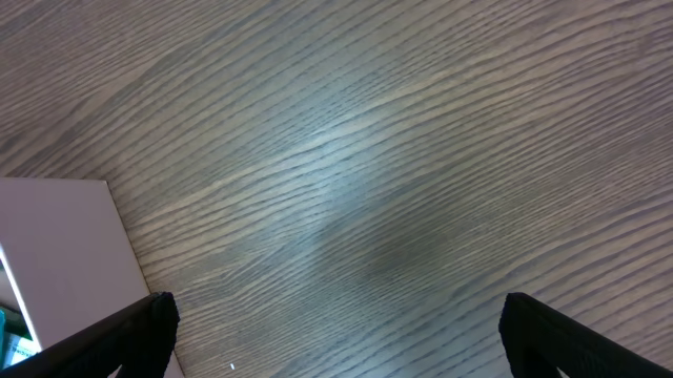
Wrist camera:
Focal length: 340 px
Q1. what's the real distance point (567,347) to point (547,184)
a: 154 centimetres b: 24 centimetres c: 45 centimetres d: 83 centimetres
A1. b

Q2. From point (134,169), how far is point (253,167)?
a: 11 centimetres b: 7 centimetres
A2. a

Q3. Need depth of point (567,347) from the camera.
a: 11 centimetres b: 7 centimetres
A3. b

Q4. What depth would a depth sensor at the camera report for point (253,167)?
a: 49 centimetres b: 29 centimetres
A4. b

Q5. What's the distance to point (134,169) from the camera position?
a: 30 centimetres b: 20 centimetres c: 14 centimetres d: 10 centimetres
A5. a

Q6. I need the actual distance from point (486,226) to point (154,183), not the on-screen one.
a: 28 centimetres b: 15 centimetres
A6. a

Q7. depth from camera for point (547,184)
a: 27 centimetres b: 14 centimetres
A7. a

